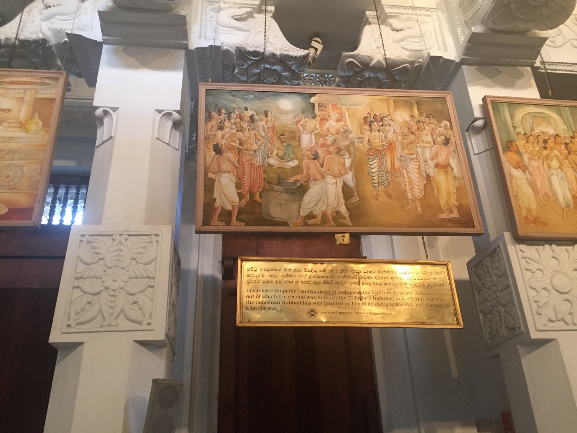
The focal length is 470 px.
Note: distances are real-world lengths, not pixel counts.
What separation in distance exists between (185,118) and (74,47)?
57.8 inches

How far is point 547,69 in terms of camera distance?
562cm

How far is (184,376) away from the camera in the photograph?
5.11 m

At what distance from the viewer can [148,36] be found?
195 inches

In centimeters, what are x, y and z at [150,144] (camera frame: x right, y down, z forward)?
(-130, -68, 439)

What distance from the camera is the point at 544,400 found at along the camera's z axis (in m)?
3.63

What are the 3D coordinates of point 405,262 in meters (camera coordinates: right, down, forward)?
(1.06, 0.42, 4.22)

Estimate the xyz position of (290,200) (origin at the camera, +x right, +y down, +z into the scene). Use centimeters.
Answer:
(1, -14, 419)

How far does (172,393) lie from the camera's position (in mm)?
3064

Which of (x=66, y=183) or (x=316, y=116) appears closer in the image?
(x=316, y=116)

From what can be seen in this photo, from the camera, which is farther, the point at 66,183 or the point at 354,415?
the point at 66,183

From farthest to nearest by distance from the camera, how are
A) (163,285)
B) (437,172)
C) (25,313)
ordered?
(25,313) → (437,172) → (163,285)

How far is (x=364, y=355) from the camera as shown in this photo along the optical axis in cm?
561

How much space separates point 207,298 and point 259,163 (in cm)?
209

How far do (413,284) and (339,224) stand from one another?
0.85 meters

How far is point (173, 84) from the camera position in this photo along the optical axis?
481cm

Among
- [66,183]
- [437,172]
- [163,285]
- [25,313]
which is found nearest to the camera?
[163,285]

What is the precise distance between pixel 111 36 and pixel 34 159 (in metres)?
1.63

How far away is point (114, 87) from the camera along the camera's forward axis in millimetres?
4703

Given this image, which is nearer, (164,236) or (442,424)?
(164,236)

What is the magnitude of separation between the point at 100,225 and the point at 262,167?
4.94 feet

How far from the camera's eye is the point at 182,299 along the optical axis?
5.48 meters

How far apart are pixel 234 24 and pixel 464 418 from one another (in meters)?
5.03
